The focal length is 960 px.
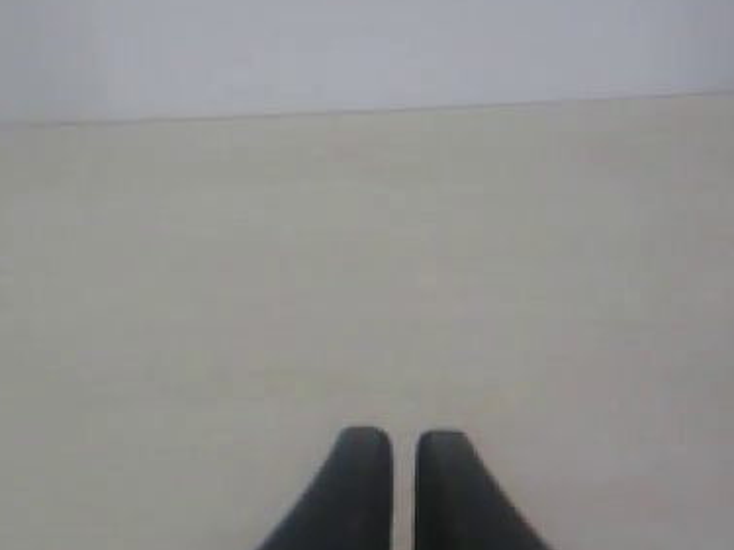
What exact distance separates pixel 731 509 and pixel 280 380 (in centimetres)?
19.2

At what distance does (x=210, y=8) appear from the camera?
2.034ft

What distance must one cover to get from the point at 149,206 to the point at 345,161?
12.2cm

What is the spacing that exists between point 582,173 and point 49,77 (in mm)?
357

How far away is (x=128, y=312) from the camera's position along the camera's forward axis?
1.583ft

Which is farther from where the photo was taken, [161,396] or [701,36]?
[701,36]

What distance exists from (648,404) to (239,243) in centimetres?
24.2

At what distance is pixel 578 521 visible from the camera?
0.34 metres

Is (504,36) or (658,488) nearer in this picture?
(658,488)

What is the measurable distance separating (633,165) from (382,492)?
1.646 ft

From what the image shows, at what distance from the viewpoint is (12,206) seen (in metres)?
0.59

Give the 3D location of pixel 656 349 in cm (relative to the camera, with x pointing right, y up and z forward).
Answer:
(12.8, -3.3, 41.9)

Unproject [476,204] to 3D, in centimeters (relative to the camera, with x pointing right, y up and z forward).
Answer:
(6.2, 4.0, 54.4)

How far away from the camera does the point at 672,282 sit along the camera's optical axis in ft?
1.51

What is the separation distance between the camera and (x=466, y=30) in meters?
0.62

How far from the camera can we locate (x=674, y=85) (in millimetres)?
638

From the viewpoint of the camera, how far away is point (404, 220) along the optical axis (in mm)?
537

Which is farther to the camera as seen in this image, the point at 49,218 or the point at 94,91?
the point at 94,91

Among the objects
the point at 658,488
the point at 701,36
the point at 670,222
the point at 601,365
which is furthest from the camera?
the point at 701,36

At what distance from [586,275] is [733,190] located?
0.12 metres

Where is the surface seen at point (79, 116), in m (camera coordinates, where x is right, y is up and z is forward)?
(-0.196, 0.108, 0.673)

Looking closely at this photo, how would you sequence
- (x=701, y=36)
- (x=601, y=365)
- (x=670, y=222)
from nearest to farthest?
1. (x=601, y=365)
2. (x=670, y=222)
3. (x=701, y=36)

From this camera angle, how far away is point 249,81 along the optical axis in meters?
0.65
